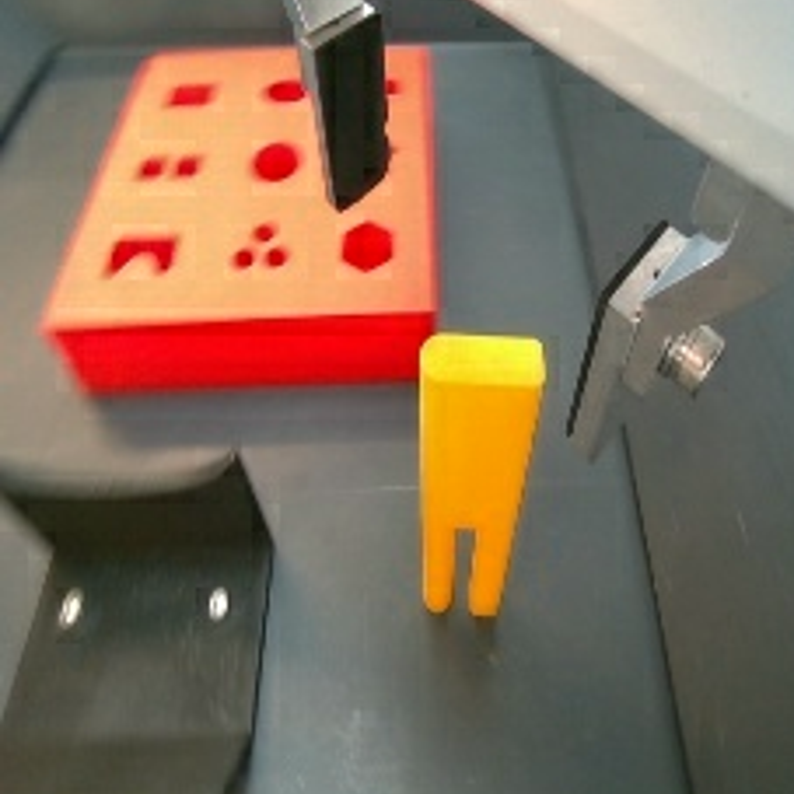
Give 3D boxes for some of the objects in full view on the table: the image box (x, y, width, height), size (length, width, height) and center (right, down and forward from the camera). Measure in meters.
yellow two-pronged peg: [420, 332, 126, 284]; [0.039, 0.016, 0.152]; [0.030, 0.037, 0.231] m

